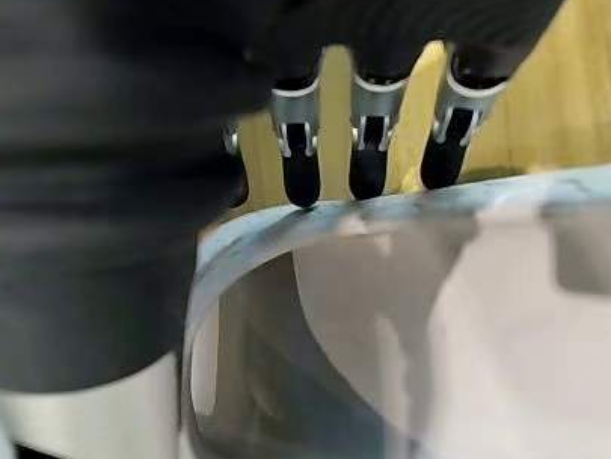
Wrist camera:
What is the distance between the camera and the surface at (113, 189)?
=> 0.050 m
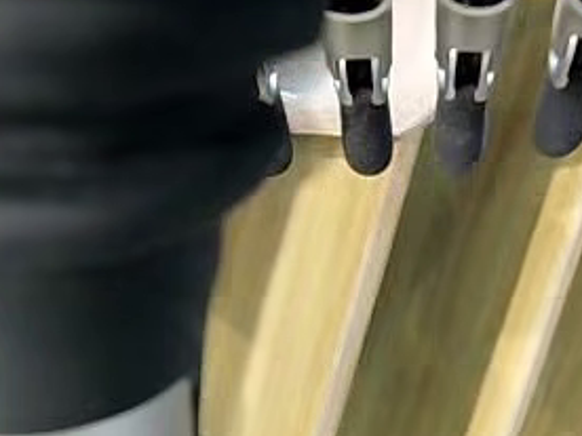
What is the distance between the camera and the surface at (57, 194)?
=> 0.049 m
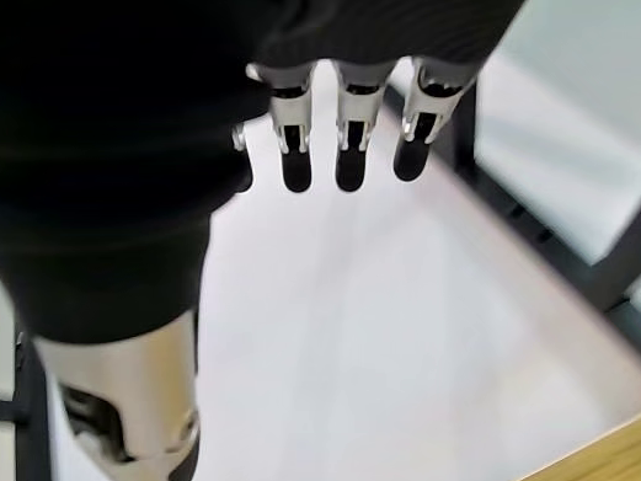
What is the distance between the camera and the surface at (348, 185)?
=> 0.197 m
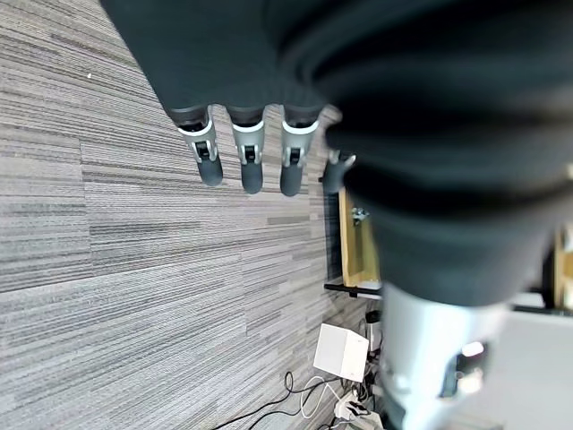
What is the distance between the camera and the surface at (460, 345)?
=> 0.063 m
